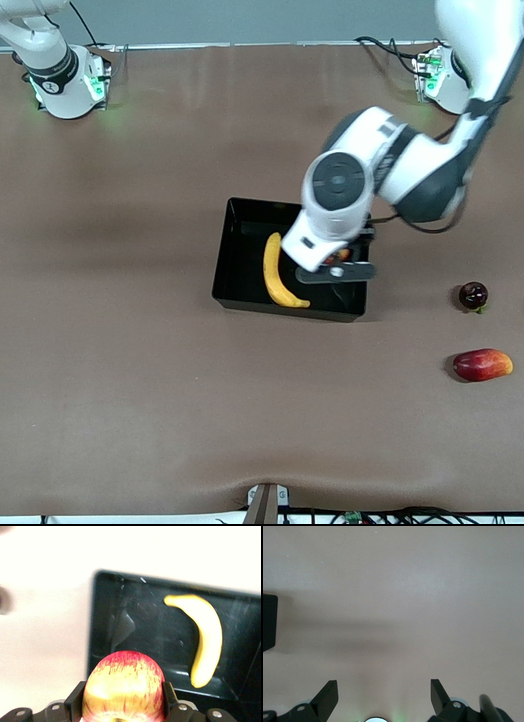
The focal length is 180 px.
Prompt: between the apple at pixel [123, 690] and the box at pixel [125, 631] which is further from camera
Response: box

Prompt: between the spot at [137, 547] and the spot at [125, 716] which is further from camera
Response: spot at [137, 547]

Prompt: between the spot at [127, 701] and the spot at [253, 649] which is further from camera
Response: spot at [253, 649]

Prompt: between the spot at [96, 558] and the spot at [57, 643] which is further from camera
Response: spot at [57, 643]

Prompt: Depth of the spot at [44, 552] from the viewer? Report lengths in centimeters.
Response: 33.8

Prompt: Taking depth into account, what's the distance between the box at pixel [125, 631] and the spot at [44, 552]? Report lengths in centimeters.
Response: 21.8

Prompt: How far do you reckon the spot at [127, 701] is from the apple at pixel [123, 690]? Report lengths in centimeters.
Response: 0.8

